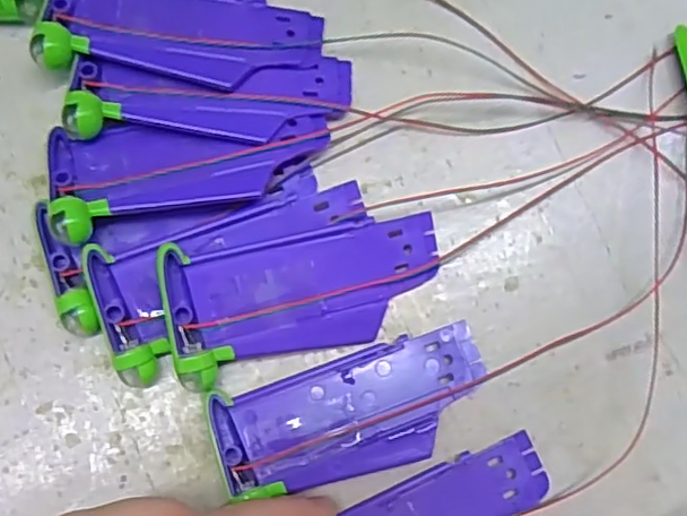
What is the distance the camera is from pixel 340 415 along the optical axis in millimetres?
209

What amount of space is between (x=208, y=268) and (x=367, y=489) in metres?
0.09

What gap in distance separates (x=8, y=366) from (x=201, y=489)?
0.07 m

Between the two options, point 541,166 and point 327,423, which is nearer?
point 327,423

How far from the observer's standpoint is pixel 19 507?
193 mm

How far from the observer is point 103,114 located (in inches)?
8.43

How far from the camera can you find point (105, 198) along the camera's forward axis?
0.21 metres

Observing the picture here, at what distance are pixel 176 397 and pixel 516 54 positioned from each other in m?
0.17

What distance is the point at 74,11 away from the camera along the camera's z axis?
0.23 metres

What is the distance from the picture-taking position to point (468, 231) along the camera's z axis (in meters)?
0.23

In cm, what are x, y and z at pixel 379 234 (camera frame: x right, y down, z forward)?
(1.1, -0.7, 22.0)

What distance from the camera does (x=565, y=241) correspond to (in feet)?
0.78

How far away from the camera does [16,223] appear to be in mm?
215

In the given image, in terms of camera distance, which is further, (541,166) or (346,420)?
(541,166)

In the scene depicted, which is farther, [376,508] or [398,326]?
[398,326]

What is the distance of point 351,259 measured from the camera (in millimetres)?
216

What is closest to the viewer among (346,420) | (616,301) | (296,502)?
(296,502)

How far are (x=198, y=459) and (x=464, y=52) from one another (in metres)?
0.17

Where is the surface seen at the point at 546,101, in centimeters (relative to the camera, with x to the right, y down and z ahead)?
(7.1, -5.4, 24.6)

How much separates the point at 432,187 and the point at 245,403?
0.10 meters

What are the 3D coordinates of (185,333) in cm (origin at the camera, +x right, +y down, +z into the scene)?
(-4.8, 2.3, 20.0)

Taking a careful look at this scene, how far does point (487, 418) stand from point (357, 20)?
0.474 feet

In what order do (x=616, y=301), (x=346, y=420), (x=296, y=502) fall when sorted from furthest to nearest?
(x=616, y=301)
(x=346, y=420)
(x=296, y=502)
